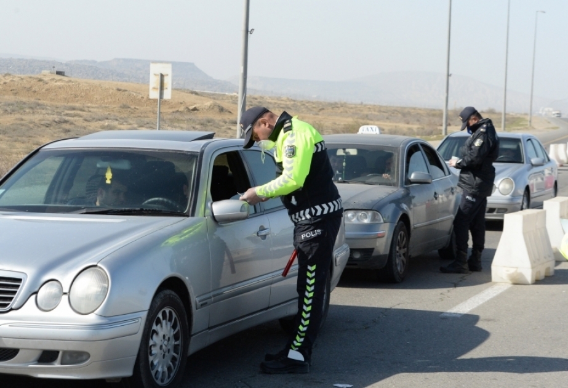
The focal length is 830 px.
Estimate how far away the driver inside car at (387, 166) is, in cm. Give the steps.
Edges: (388, 152), (386, 179)
True span ≈ 32.5 cm
Span in pixels = √((388 − 386)² + (179 − 152)²) = 27 px
Depth = focal length × true span / span in pixels = 830 × 32.5 / 27 = 999.1 cm
